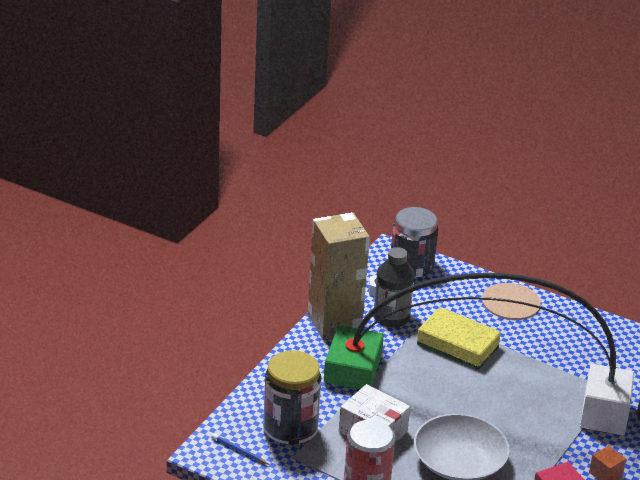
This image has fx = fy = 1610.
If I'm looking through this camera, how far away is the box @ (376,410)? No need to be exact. Roughly 2.3 m.
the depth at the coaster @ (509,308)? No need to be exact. Looks like 2.6 m.
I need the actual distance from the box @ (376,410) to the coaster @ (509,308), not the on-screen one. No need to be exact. That's roughly 0.4 m.
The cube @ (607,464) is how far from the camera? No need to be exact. Roughly 2.3 m from the viewpoint.
